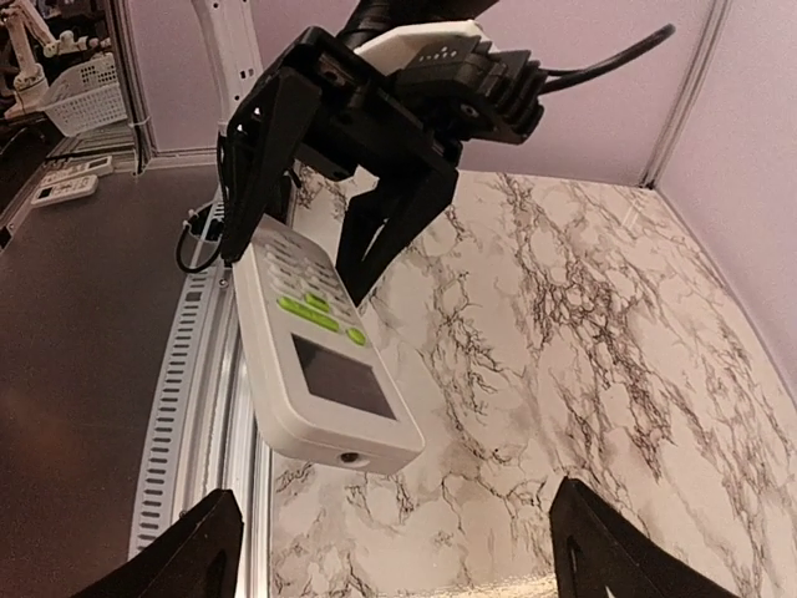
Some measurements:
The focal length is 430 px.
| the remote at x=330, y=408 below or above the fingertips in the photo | above |
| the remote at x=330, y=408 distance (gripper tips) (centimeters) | 3.4 |
